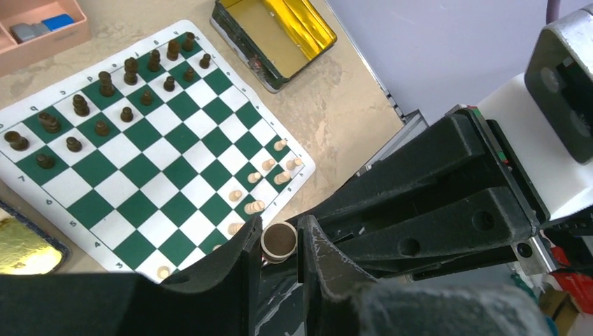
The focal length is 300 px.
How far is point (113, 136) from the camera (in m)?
0.400
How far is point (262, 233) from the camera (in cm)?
13.3
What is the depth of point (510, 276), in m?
0.758
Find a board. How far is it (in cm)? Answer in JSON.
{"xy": [132, 194], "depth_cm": 39.6}
